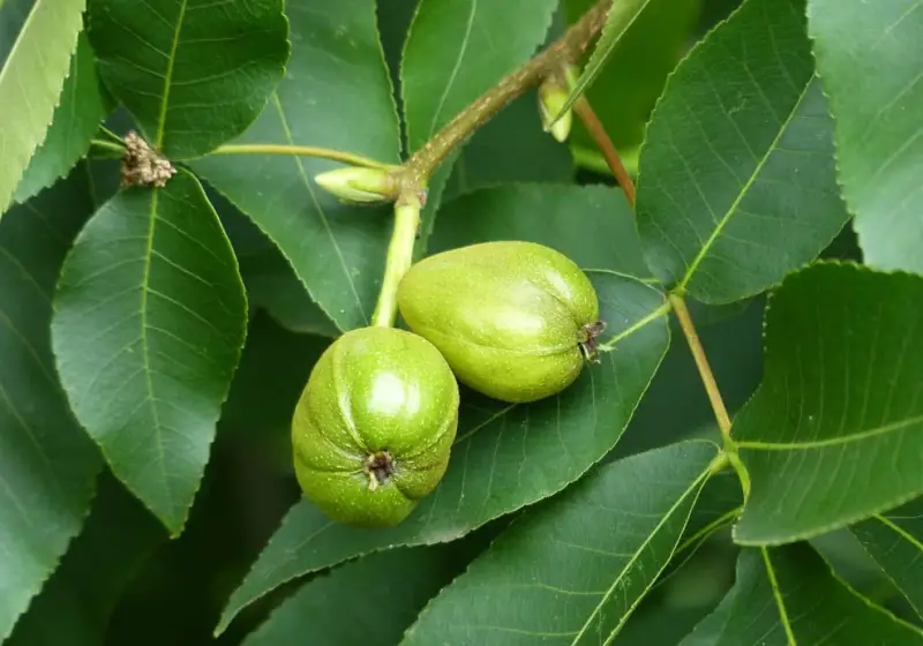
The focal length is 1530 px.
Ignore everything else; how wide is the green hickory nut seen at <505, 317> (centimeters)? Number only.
2.3
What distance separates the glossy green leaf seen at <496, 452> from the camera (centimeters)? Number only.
23.3
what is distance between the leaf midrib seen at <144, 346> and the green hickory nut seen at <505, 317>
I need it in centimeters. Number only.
6.0
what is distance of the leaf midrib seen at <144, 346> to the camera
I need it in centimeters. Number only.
24.1
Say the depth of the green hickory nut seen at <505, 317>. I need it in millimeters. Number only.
222
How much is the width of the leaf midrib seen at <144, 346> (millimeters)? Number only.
1
